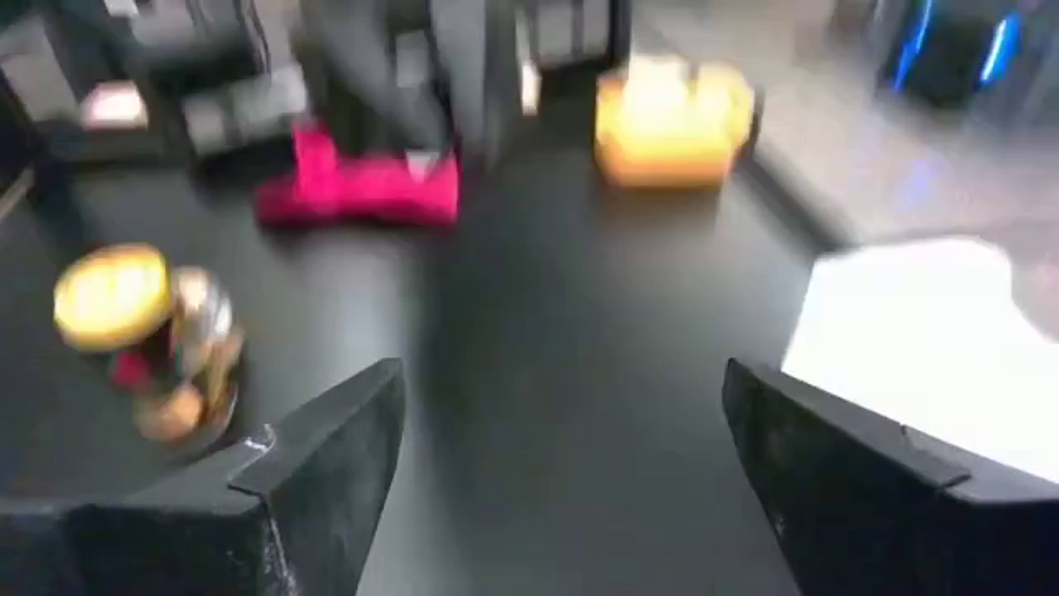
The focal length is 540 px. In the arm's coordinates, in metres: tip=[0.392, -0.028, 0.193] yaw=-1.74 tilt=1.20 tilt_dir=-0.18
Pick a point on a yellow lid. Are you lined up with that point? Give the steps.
Yellow lid: pixel (111, 288)
Where the gripper would land, going straight down: below the picture
Offset right in the picture ≈ -0.211 m
Offset up in the picture ≈ 0.127 m
Picture right, in the arm's axes = (cos(yaw), sin(yaw)) = (cos(-1.74), sin(-1.74)) = (-0.168, -0.986)
Picture up, in the arm's axes = (-sin(yaw), cos(yaw)) = (0.986, -0.168)
Move = offset right × picture right + offset up × picture up = -0.211 × (-0.168, -0.986) + 0.127 × (0.986, -0.168) = (0.161, 0.187) m
New position = tip + move = (0.392, -0.028) + (0.161, 0.187) = (0.553, 0.159) m
Distance to move = √(0.161² + 0.187²) = 0.247 m
Lined up (within 0.02 m)? 0.247 ≥ 0.02, so no
